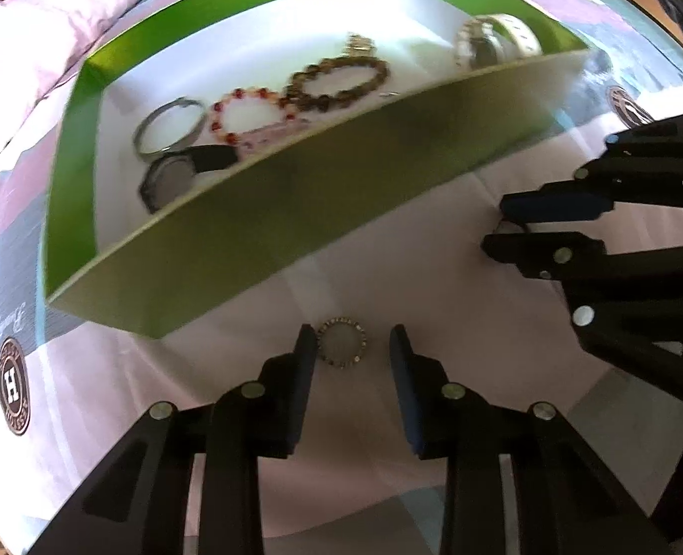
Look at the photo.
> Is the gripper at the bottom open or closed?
The gripper at the bottom is open.
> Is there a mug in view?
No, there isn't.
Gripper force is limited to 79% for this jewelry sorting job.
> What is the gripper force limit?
79%
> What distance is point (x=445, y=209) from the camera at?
143 millimetres
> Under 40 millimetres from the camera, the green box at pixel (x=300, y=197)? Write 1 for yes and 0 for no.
0
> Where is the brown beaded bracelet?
The brown beaded bracelet is in the green box.
